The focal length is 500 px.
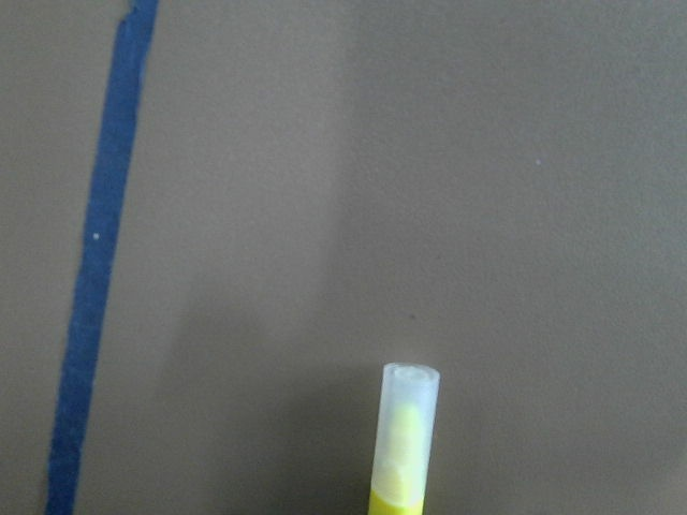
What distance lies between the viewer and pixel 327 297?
144mm

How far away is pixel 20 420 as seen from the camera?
0.150 meters

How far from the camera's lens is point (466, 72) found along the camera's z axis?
0.137m

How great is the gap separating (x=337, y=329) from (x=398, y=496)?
4.8cm

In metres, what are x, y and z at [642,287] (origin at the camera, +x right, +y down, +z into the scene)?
(0.086, 0.009, 0.143)

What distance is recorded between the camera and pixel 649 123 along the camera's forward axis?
0.451ft

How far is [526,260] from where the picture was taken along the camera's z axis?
0.466ft

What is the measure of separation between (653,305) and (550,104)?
0.213 feet

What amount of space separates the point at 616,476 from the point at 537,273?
0.068m

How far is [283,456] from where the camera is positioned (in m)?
0.150

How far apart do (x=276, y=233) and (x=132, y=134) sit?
0.049 meters

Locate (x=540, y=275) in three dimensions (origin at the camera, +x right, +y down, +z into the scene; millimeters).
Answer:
(56, 6, 143)

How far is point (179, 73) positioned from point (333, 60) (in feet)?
0.140

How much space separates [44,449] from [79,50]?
0.387 feet

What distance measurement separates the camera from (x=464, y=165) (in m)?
0.139

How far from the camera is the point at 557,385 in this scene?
0.479ft

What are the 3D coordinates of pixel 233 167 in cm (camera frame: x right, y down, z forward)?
(-3.2, -2.5, 14.0)

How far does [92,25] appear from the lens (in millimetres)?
137
